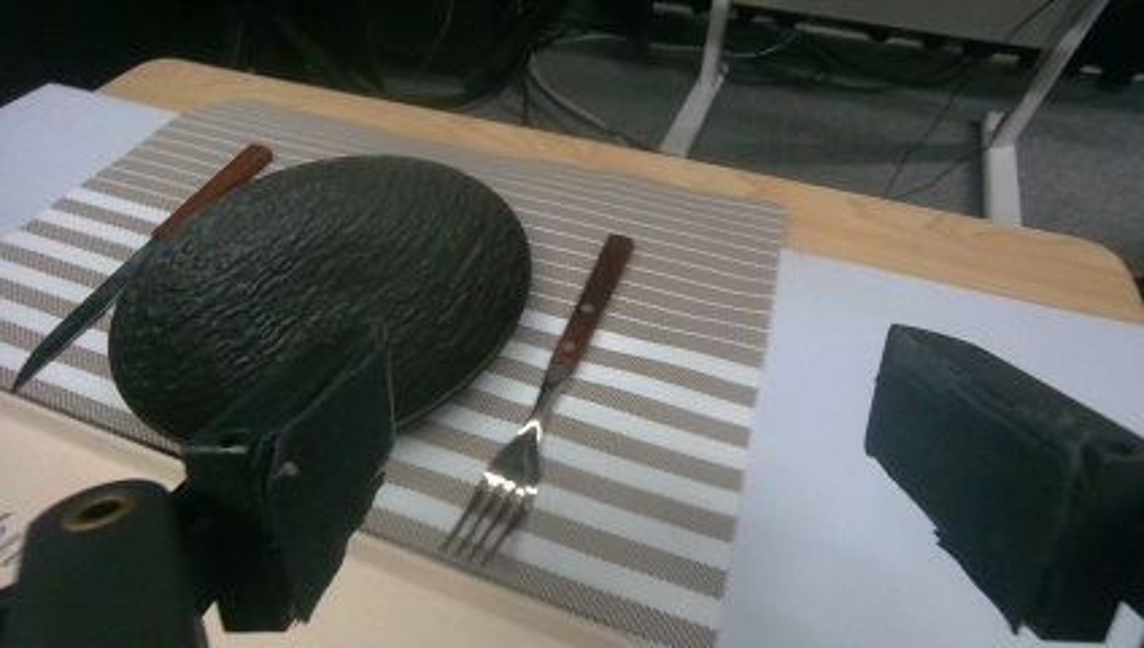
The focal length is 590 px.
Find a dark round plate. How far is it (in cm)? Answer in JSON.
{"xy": [352, 241], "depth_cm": 33.8}
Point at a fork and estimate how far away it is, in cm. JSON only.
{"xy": [503, 500], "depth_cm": 24.9}
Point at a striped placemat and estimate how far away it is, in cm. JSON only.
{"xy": [616, 554], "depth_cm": 23.5}
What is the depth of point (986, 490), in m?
0.072
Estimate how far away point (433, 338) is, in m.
0.290
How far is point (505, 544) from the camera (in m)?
0.238
